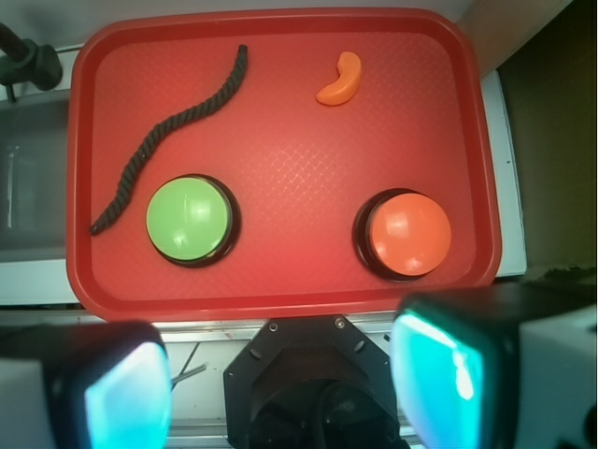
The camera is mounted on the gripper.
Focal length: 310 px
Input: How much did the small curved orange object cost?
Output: I can't tell its price from the photo.
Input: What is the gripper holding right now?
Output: Nothing
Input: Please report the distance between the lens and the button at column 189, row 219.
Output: The button at column 189, row 219 sits about 10.4 inches away.
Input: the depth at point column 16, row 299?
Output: 12.1 inches from the camera.
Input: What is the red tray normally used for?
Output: Carrying food or other items
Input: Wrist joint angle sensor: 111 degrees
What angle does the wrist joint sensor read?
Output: 111 degrees
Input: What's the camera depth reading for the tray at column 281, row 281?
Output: 11.7 inches.
